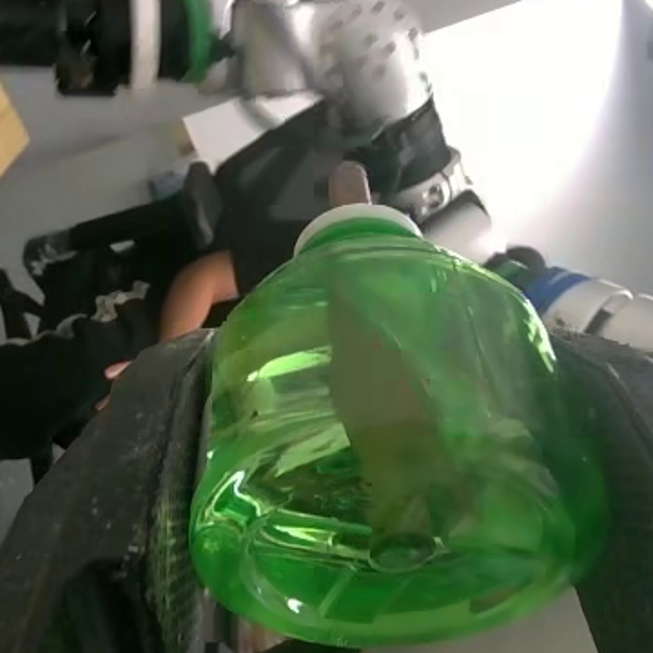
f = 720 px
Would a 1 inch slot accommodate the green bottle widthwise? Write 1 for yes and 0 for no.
0
